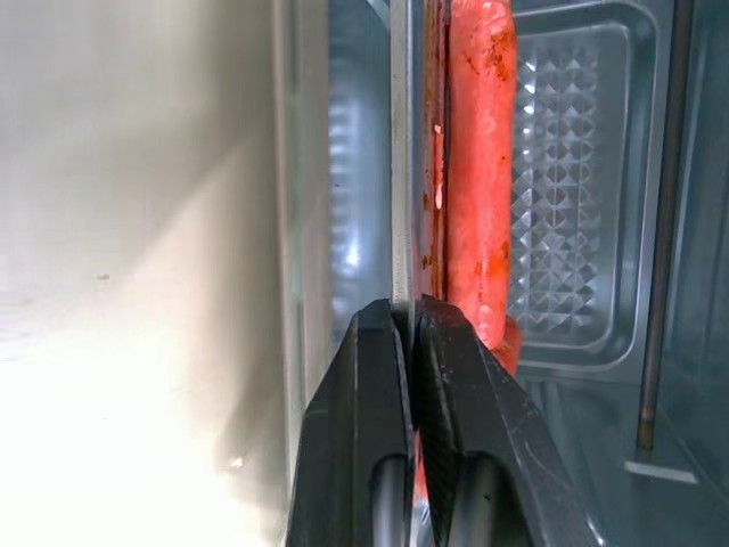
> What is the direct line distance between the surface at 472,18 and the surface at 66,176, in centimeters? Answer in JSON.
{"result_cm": 12.2}
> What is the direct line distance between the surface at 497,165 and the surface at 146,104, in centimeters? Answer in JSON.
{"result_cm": 12.3}
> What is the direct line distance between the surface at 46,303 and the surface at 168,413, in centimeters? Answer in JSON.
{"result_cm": 6.2}
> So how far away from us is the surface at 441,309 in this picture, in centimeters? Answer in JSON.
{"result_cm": 8.2}
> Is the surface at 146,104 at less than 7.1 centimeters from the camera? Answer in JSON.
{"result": false}
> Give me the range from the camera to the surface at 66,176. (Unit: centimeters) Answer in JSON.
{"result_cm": 13.3}
